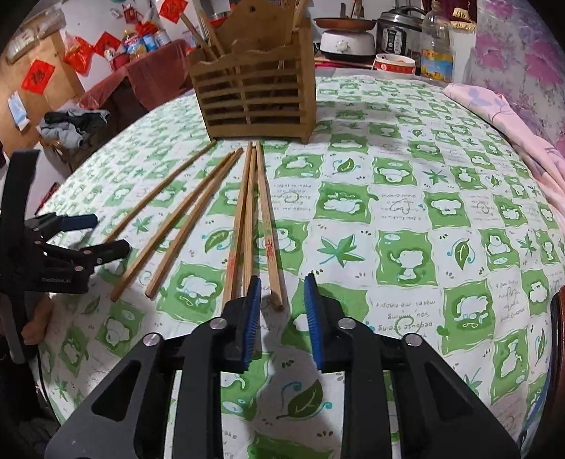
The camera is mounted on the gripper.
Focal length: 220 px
ok so the holder near 254,100 and the tablecloth near 409,211, which one is further away from the camera in this shot
the holder
Could you check if pixel 162,127 is closer to the camera than 84 centimeters?
yes
What distance separates pixel 181,190 from the camera? A rough figure will do.
22 centimeters
What depth does the camera see pixel 140,328 at? A rough figure will do.
12 centimeters
